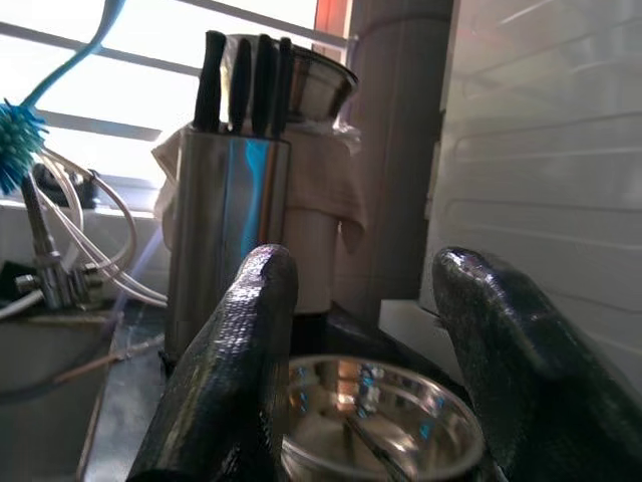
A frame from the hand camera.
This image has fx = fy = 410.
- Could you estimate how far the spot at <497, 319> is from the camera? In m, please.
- 0.068 m
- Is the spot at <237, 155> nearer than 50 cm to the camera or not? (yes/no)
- yes
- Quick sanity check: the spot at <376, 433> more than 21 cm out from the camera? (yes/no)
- yes
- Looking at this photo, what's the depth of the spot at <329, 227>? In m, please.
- 0.537 m
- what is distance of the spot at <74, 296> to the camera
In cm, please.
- 40.1 cm
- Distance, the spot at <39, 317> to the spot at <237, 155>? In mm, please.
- 350 mm
